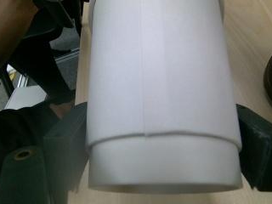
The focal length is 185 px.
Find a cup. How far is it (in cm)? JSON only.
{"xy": [161, 85], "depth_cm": 5.7}
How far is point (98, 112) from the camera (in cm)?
6.3
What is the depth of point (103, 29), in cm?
7.2
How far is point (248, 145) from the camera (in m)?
0.068
